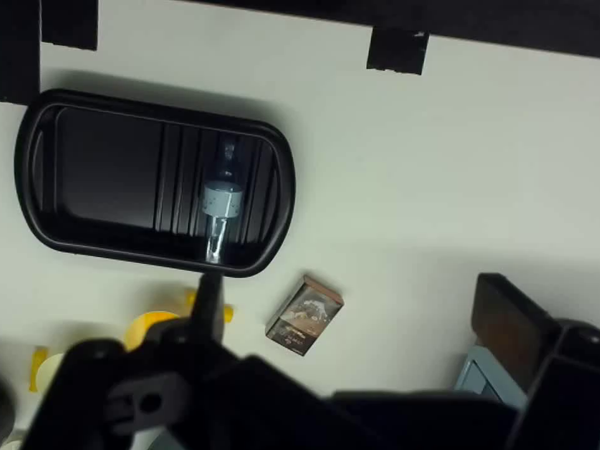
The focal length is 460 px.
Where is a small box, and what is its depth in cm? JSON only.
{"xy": [305, 316], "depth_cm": 47.6}
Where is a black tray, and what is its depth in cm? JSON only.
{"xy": [109, 171], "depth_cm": 44.9}
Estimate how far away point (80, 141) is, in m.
0.439
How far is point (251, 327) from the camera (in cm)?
50.5
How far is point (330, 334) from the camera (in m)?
0.505
